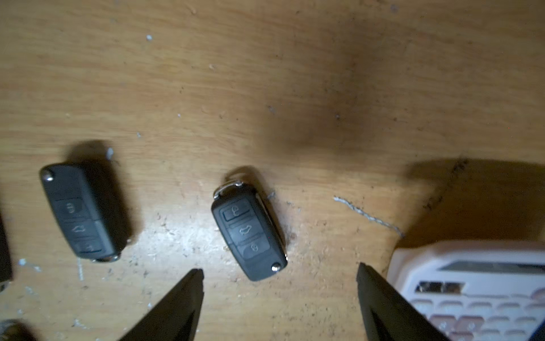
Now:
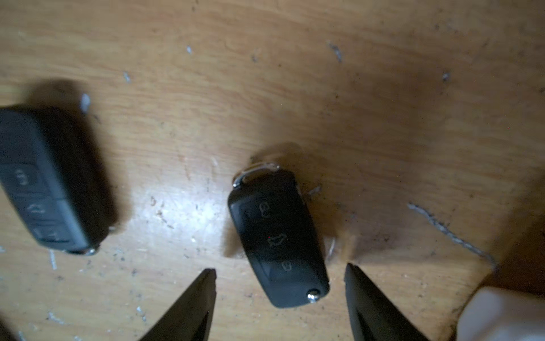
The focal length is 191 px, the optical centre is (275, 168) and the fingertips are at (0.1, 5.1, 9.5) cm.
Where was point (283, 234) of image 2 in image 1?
[249, 225]
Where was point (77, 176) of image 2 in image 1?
[107, 203]
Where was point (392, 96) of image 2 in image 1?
[308, 131]
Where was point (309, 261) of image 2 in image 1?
[270, 242]
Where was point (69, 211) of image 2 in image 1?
[102, 228]
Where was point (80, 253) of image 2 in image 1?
[106, 261]
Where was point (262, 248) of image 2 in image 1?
[237, 237]
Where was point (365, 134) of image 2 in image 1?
[297, 155]
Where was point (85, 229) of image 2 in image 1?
[112, 240]
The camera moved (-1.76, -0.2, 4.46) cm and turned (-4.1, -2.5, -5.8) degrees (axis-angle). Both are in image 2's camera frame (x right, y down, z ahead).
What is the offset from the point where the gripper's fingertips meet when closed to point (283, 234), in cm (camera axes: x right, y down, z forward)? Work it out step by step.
In image 1: (249, 225)
Lens distortion: small
Without the rotation = (249, 225) rotated by (4.1, 2.5, 5.8) degrees = (253, 208)
Parallax in x = 253 − 283 = -30 px
Pixels from centre = 253 − 275 = -22 px
Depth = (focal length × move right − pixels from centre × move ahead) / parallax = (191 × (-1.76) − (-22) × 4.46) / (-30) = (-336.16 − (-98.12)) / (-30) = -238.04 / (-30) = 7.9 cm
Right of the camera ≈ 0.3 cm
Down from the camera ≈ 2.5 cm
Offset = (right, down, depth) − fingertips = (0.3, 2.5, 7.9) − (0.1, 5.1, 9.5) = (0.2, -2.6, -1.6) cm
Between the fingers? no
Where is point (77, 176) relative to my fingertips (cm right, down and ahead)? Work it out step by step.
In image 1: (107, 203)
Lens distortion: small
Without the rotation = (107, 203) rotated by (4.1, 2.5, 5.8) degrees = (121, 172)
Parallax in x = 121 − 77 = 44 px
Pixels from centre = 121 − 275 = -154 px
Depth = (focal length × move right − pixels from centre × move ahead) / parallax = (191 × (-1.76) − (-154) × 4.46) / 44 = (-336.16 − (-686.84)) / 44 = 350.68 / 44 = 8.0 cm
Right of the camera = (x − centre x) × depth / focal length = (77 − 275) × 8.0 / 191 = -8.3 cm
Down from the camera = (y − centre y) × depth / focal length = (176 − 168) × 8.0 / 191 = 0.3 cm
Offset = (right, down, depth) − fingertips = (-8.3, 0.3, 8.0) − (0.1, 5.1, 9.5) = (-8.4, -4.8, -1.5) cm
Between the fingers? no
